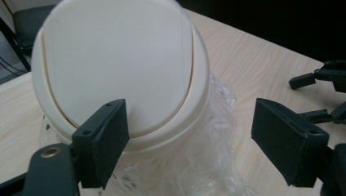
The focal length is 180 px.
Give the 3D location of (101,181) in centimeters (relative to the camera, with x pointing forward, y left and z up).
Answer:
(6.6, 2.7, -3.1)

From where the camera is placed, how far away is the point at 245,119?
0.292 m

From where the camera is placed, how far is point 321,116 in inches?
10.34

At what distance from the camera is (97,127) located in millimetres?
67

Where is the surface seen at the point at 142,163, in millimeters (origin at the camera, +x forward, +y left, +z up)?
(122, 21, -45)

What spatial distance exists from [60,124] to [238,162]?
222 millimetres

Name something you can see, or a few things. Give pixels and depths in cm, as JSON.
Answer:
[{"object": "bag", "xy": [196, 163], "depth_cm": 16.7}, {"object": "lid", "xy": [118, 69], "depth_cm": 11.4}]

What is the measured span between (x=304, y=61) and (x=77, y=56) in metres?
0.479

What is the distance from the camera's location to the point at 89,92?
0.111 metres

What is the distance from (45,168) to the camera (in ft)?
0.179

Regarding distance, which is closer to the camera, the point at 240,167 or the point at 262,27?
the point at 240,167

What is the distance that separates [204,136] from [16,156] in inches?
9.72

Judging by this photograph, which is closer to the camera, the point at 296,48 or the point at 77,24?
the point at 77,24

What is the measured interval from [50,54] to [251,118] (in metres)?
0.283

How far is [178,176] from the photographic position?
0.514ft

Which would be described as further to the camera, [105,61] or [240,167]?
[240,167]

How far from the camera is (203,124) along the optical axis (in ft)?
0.515

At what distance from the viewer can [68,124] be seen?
0.107 m
